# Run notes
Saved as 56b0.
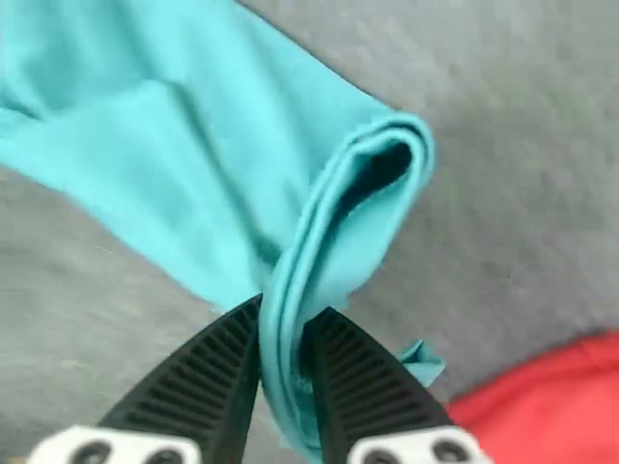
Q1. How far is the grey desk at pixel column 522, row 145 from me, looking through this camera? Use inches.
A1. 9.6

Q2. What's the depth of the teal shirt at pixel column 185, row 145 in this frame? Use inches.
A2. 8.1

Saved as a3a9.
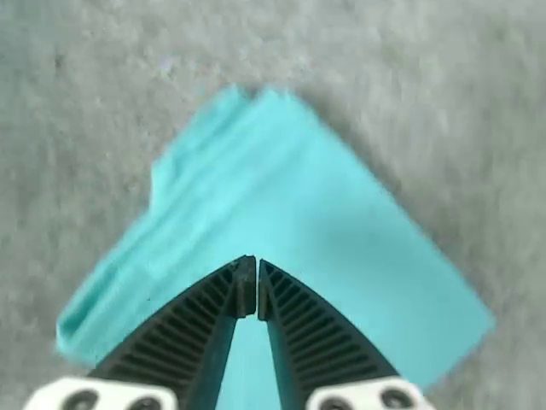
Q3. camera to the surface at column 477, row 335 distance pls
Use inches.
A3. 8.1

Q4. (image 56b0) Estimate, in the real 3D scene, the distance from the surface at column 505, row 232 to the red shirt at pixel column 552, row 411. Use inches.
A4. 4.4

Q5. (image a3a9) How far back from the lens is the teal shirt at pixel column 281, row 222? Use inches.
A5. 7.2

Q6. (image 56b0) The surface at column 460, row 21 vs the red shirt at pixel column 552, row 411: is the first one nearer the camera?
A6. Yes.

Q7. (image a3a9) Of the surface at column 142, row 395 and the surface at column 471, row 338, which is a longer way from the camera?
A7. surface at column 471, row 338

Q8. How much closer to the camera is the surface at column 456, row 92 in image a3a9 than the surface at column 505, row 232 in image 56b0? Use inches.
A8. 3.3

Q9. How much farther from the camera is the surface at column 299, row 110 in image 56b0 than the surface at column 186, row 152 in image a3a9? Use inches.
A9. 1.5

